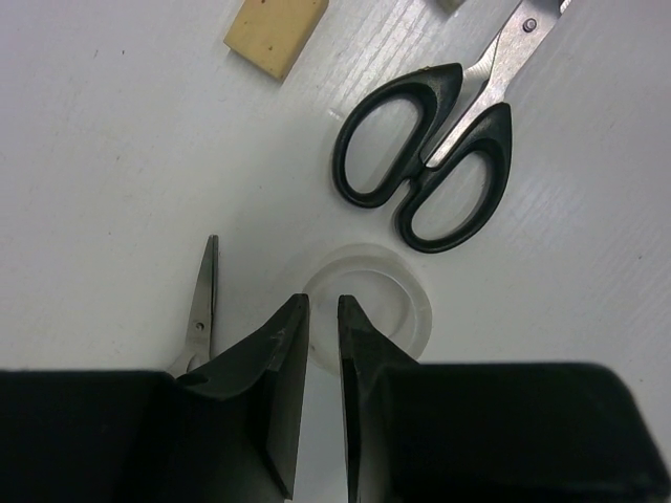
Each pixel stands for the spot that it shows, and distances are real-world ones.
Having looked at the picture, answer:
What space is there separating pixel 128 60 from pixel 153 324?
0.103 m

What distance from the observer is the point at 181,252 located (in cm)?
16.4

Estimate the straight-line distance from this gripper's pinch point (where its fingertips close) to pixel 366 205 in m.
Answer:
0.039

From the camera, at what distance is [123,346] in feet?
0.573

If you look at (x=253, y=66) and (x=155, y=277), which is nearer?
(x=253, y=66)

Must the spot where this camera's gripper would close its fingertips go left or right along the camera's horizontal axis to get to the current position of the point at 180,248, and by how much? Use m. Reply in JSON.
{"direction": "left", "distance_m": 0.057}

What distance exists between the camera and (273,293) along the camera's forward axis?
0.169 metres

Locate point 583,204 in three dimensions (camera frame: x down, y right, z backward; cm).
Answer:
(-2.0, 9.6, -15.9)

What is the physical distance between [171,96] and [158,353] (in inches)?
4.14

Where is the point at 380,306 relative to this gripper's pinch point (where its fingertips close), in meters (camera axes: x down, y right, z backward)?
(0.004, 0.023, -0.020)

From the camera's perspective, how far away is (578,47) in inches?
5.67

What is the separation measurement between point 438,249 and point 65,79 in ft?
0.495

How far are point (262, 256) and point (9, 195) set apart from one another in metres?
0.101

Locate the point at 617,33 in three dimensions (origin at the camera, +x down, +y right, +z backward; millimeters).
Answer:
(-79, 98, -143)

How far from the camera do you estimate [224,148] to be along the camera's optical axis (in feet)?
0.502

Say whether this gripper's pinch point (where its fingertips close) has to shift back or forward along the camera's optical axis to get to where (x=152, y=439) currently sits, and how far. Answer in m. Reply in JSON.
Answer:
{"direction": "back", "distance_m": 0.114}

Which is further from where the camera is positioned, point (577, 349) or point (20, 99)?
point (577, 349)

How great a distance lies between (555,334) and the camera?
174 millimetres

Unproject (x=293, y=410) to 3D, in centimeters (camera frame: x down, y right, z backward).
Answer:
(3.9, -1.1, -10.3)

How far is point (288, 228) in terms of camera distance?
0.161 metres

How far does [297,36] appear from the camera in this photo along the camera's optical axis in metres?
0.134

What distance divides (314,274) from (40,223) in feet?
0.362

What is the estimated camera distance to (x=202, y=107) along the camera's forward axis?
0.149m

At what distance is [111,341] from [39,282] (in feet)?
0.122
